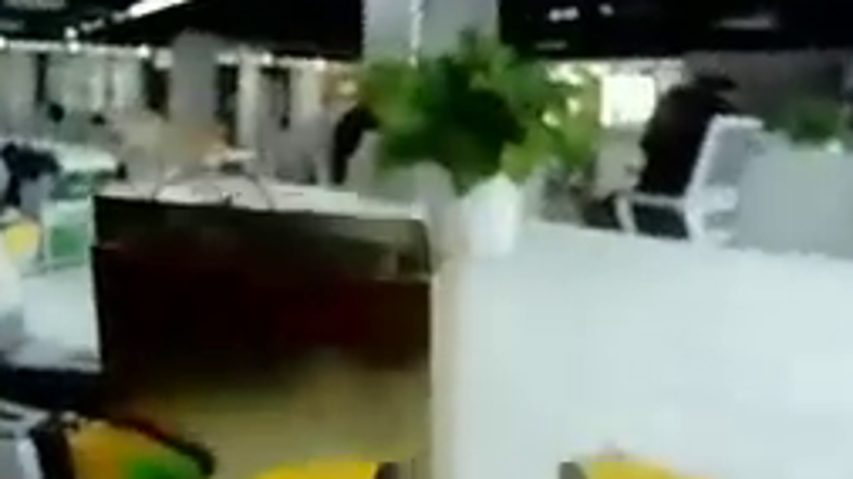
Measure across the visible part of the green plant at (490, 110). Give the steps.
Physical size ≈ 31.4 cm
Endpoints: (380, 127), (593, 95)
Size in pixels = √((593 − 380)² + (127 − 95)²) = 215 px
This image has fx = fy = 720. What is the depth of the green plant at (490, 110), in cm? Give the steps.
Distance from the camera = focal length × physical size ÷ size in pixels = 720 × 31.4 ÷ 215 = 105.2 cm
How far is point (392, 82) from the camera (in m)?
1.01
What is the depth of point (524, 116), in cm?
96.6
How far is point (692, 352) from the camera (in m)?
0.60
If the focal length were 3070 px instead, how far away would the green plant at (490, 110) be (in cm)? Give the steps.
Distance from the camera = focal length × physical size ÷ size in pixels = 3070 × 31.4 ÷ 215 = 448.4 cm
